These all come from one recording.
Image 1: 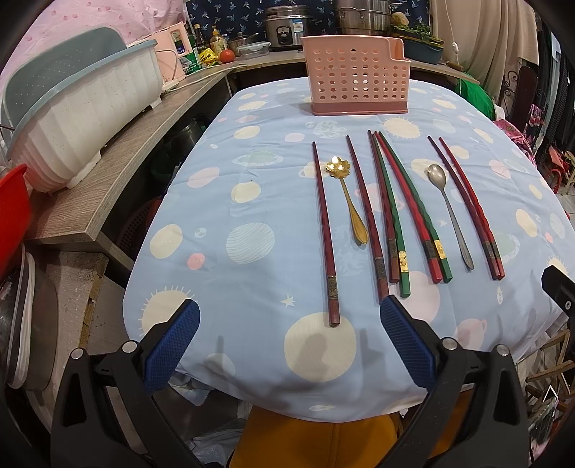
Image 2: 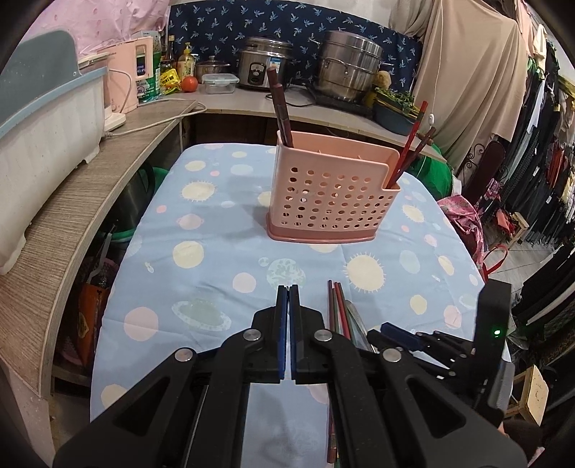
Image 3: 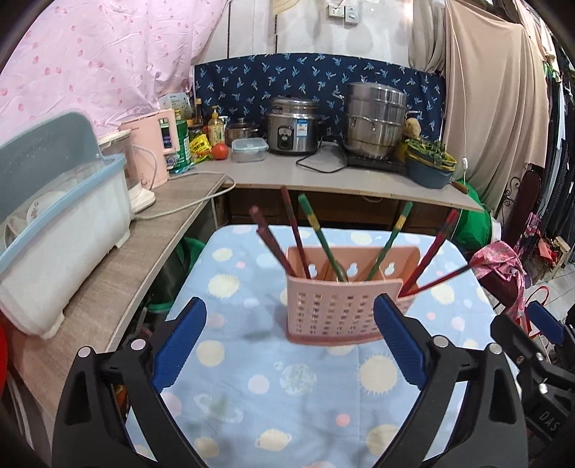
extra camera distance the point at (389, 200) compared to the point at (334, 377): 56 centimeters.
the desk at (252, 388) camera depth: 25 centimeters.
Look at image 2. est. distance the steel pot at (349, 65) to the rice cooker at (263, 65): 36 centimeters.
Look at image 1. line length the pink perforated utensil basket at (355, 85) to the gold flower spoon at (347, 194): 22 centimeters.
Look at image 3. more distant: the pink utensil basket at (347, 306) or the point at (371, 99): The point at (371, 99).
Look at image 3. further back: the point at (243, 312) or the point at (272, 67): The point at (272, 67).
